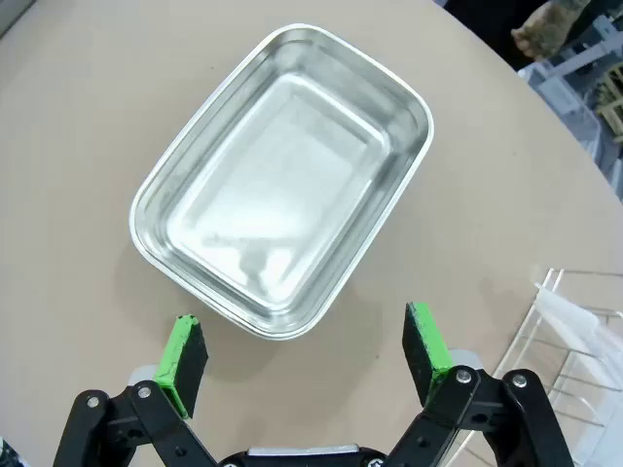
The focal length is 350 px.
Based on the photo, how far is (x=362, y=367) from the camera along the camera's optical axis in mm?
246

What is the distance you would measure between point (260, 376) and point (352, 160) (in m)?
0.17

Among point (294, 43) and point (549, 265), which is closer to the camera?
point (294, 43)

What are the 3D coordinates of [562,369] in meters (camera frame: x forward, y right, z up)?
(0.291, 0.260, -0.136)

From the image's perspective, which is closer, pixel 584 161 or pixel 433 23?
pixel 433 23

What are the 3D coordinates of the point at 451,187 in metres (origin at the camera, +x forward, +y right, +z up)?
(0.281, 0.114, 0.044)

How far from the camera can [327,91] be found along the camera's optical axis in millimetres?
268

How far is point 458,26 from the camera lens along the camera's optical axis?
1.021 feet

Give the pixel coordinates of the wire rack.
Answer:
[574,341]

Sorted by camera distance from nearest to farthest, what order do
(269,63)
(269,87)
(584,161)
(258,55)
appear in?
1. (258,55)
2. (269,63)
3. (269,87)
4. (584,161)

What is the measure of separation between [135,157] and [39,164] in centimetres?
8.9

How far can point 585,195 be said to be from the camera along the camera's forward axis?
0.33 meters

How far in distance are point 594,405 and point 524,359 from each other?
17.8 cm

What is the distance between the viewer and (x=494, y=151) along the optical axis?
297 mm

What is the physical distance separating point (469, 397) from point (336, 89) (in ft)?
0.81

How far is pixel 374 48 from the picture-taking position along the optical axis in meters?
0.28

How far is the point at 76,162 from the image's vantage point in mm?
223

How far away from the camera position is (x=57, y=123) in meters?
0.22
